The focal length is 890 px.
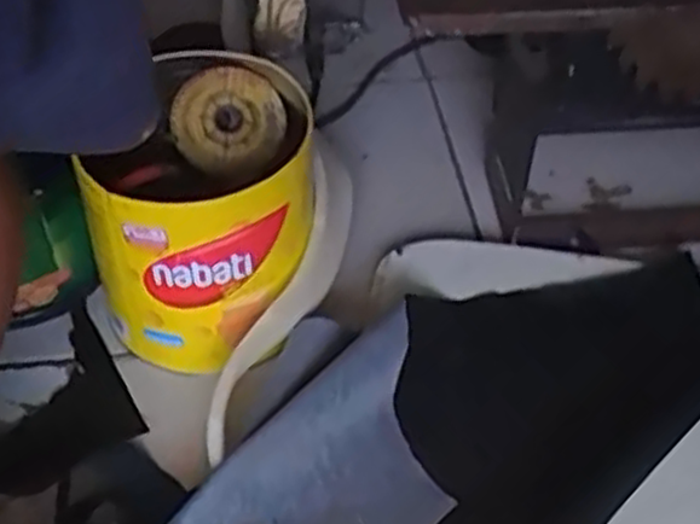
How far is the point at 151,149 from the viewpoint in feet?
1.78

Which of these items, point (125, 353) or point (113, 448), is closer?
point (113, 448)

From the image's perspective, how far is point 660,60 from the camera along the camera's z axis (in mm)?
572

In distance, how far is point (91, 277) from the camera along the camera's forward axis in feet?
2.03

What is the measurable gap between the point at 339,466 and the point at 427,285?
15.7cm

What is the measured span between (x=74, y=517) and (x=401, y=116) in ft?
1.47

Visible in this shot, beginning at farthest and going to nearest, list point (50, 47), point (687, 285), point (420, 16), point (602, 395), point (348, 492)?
point (687, 285) → point (602, 395) → point (348, 492) → point (420, 16) → point (50, 47)

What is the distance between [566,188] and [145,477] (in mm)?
395

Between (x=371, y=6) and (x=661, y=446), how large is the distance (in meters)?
0.52

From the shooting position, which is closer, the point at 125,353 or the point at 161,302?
the point at 161,302

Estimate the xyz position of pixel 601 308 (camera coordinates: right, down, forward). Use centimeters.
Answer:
(17.4, 3.2, 61.6)

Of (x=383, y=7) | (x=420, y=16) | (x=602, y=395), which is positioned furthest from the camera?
(x=383, y=7)

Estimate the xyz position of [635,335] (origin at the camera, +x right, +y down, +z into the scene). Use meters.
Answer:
(0.193, 0.049, 0.600)

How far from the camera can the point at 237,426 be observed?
0.54 metres

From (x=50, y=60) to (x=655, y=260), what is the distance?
49.4cm

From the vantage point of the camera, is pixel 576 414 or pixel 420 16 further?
pixel 576 414

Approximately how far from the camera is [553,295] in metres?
0.62

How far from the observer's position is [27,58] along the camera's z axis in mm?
286

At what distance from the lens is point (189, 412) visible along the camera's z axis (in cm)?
56.6

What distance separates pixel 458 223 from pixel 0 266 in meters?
0.39

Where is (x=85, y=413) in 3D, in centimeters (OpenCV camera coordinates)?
(-16.9, 9.7, 57.0)

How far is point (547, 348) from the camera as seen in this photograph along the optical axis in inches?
23.47

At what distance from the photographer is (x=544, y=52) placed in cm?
53.5
